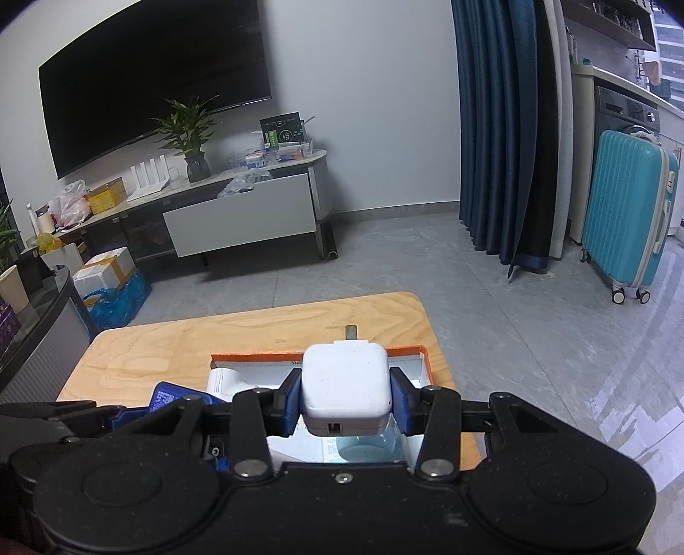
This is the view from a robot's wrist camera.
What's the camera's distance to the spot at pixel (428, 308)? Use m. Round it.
1.05 m.
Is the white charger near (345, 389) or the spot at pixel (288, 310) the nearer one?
The white charger near (345, 389).
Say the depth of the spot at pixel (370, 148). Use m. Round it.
1.47 m.
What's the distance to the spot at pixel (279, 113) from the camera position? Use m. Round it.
1.33 m.
